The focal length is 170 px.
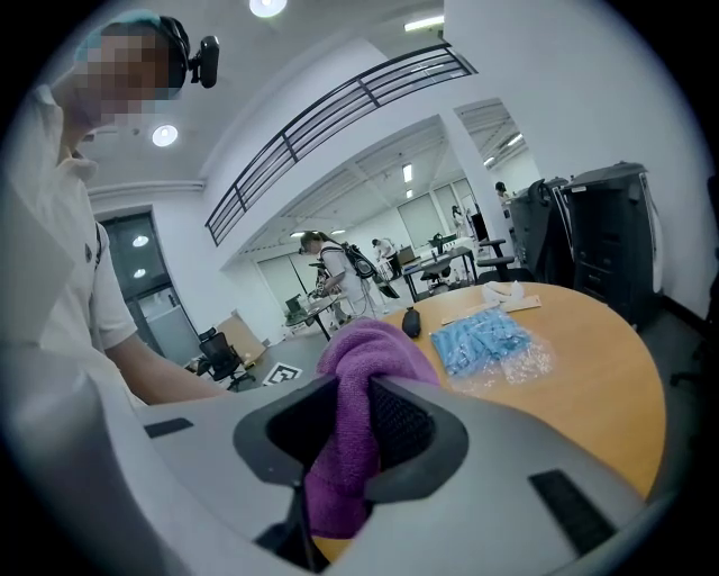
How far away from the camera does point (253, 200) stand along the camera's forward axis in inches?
108.38

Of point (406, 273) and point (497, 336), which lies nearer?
point (497, 336)

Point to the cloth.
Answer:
[354, 416]

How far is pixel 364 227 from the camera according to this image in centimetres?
577.0

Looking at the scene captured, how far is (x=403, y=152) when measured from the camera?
8.526ft

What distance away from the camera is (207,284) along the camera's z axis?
3092mm

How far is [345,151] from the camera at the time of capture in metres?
1.90

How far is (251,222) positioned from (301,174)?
1.35 m

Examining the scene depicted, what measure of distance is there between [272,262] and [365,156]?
13.550ft

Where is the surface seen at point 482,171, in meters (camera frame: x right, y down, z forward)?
(1.513, -1.426, 1.489)

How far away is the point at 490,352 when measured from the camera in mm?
327

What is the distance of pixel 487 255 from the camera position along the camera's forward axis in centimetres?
333.3

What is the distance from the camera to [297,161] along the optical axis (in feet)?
7.36

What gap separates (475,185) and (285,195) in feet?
8.83

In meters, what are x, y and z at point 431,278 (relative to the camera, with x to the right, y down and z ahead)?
(1.364, -0.228, 2.870)

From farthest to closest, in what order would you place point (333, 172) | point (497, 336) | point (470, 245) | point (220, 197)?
point (470, 245) → point (220, 197) → point (333, 172) → point (497, 336)

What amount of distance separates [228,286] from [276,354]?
2050 mm

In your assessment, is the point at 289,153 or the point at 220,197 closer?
the point at 289,153
